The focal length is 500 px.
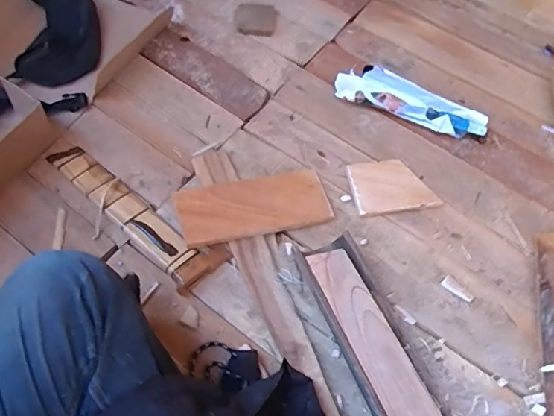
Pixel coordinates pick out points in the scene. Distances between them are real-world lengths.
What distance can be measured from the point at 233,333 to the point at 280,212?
200 mm

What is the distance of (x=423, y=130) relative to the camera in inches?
35.52

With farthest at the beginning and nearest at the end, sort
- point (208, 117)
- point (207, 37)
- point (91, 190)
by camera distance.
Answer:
point (207, 37) > point (208, 117) > point (91, 190)

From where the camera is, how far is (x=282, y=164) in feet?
2.846

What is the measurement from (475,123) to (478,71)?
19.6 centimetres

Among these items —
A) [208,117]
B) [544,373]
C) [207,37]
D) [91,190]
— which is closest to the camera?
[544,373]

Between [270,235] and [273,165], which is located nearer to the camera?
[270,235]

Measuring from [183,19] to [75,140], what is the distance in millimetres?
354

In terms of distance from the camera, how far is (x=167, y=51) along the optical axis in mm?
985

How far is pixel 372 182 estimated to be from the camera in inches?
32.75

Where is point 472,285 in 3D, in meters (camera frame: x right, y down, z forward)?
(0.296, 0.118, 0.770)

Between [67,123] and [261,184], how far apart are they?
38.7 centimetres

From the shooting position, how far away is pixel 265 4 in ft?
3.446

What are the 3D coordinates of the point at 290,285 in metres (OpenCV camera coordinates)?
(0.019, 0.116, 0.747)

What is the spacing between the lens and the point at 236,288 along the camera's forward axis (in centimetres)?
73.9

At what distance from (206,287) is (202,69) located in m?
0.445

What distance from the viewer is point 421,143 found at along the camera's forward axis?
0.898 m

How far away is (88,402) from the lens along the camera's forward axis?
466mm

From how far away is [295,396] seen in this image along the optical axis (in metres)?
0.633

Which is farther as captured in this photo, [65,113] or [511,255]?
[65,113]

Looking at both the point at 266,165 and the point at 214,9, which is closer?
the point at 266,165

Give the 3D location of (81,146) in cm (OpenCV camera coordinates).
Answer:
(-34.9, -11.0, 86.6)

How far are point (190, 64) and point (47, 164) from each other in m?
0.332
